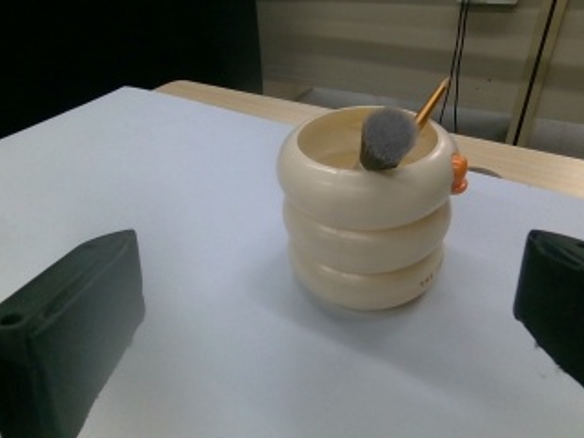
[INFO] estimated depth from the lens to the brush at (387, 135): 171 millimeters
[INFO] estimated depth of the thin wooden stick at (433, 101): 226 millimeters
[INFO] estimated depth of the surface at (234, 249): 307 millimeters
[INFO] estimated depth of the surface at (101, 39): 887 millimeters
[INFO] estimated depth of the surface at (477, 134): 1542 millimeters
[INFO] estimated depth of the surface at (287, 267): 286 millimeters
